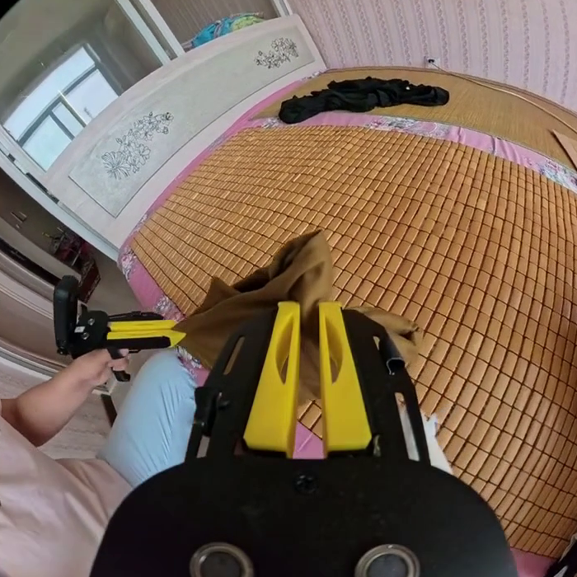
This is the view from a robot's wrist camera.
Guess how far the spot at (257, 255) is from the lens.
53.5 cm.
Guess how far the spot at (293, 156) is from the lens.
70.9 cm.
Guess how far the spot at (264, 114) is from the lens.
106.0 cm.
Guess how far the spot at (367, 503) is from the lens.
3.5 cm.
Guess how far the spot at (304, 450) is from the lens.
30.6 cm.
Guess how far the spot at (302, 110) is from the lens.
83.6 cm.
